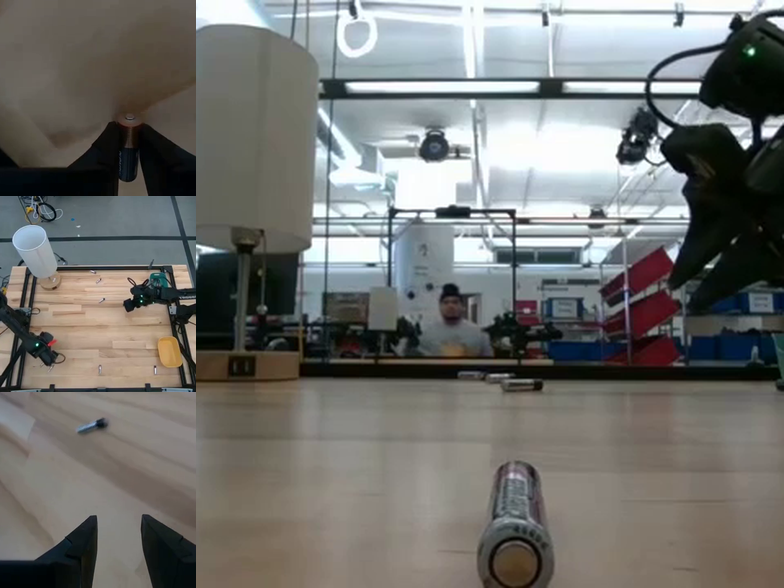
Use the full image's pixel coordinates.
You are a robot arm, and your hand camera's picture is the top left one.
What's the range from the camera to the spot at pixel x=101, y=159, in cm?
6.2 cm
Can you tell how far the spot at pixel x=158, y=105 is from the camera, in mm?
106 mm
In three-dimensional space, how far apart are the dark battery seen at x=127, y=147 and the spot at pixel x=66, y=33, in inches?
2.8 in
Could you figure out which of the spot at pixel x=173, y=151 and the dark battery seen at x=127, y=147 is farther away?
the dark battery seen at x=127, y=147
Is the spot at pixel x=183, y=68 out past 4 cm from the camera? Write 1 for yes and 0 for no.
1
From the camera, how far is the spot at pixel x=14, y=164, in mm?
148 mm
